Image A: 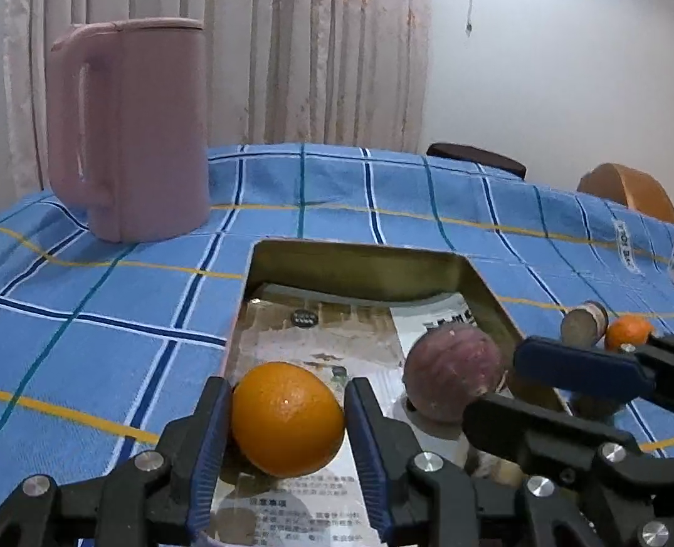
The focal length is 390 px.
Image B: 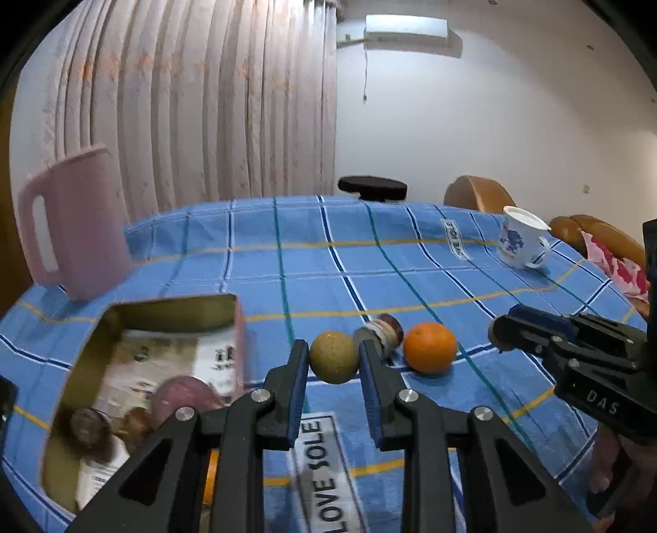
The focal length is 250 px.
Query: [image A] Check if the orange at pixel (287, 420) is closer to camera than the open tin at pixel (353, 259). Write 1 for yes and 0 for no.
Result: 1
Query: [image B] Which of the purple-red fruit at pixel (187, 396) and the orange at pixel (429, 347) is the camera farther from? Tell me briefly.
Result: That would be the orange.
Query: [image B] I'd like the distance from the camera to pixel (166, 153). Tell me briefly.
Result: Close to 842 millimeters.
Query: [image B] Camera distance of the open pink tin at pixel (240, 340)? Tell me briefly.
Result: 168 millimeters, roughly.
